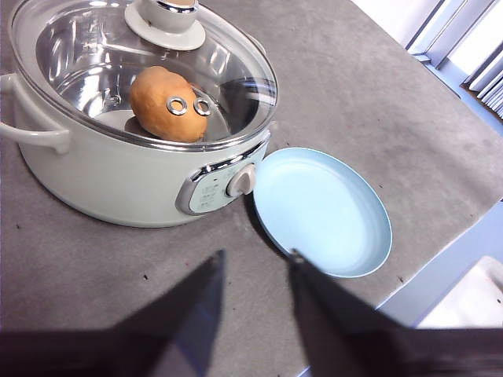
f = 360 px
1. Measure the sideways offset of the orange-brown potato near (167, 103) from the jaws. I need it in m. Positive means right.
-0.089
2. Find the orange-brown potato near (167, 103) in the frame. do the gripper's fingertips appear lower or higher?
lower
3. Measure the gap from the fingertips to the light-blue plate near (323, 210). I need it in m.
0.358
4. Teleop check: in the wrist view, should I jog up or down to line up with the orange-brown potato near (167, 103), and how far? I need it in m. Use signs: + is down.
-0.027
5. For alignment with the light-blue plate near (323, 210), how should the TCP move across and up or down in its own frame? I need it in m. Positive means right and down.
(0.089, 0.124)
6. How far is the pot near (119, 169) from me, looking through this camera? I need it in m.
0.284
